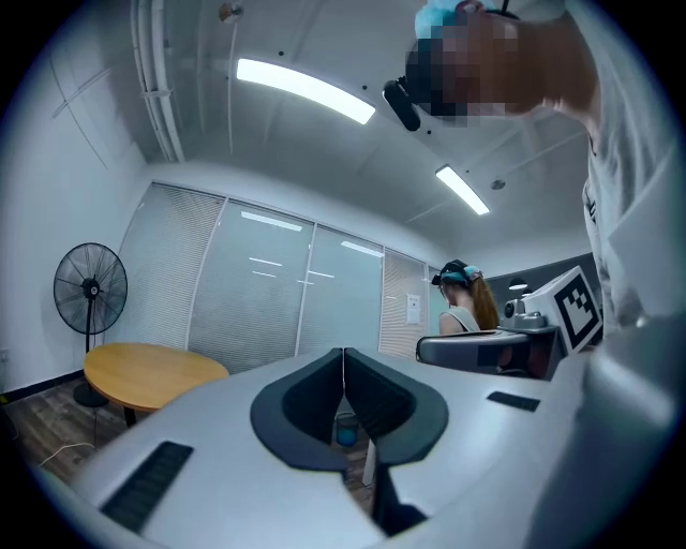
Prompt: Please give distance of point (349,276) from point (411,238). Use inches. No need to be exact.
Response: roughly 62 inches

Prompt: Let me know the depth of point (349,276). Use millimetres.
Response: 2027 millimetres, roughly.

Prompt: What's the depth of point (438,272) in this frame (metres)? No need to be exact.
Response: That's 3.05 metres.

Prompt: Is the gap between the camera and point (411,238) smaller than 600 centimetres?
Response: yes

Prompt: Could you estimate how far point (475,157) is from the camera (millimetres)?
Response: It's 1807 millimetres away.

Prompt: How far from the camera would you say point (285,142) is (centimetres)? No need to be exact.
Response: Close to 198 centimetres.

